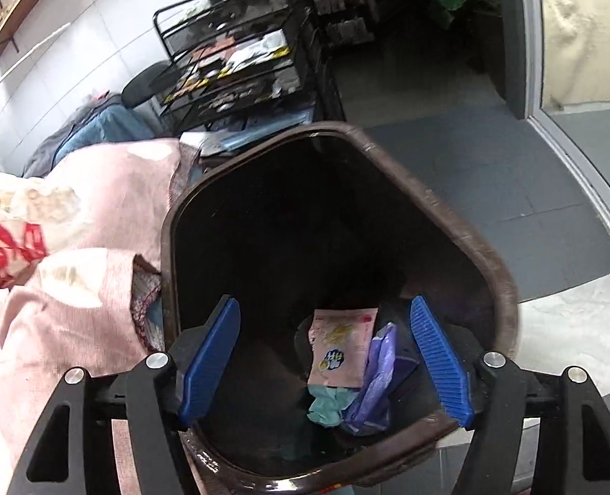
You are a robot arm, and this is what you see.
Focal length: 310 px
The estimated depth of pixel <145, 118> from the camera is one hundred twenty centimetres.
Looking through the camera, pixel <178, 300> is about twenty-two centimetres away.
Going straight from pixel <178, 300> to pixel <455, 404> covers twenty-one centimetres.
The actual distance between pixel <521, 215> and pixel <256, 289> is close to ninety-one centimetres.
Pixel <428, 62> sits one hundred eighty-seven centimetres from the camera.
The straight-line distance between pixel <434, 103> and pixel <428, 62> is seventy-three centimetres.
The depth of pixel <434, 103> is one hundred forty-seven centimetres.
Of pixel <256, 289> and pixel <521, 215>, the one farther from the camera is pixel <521, 215>.
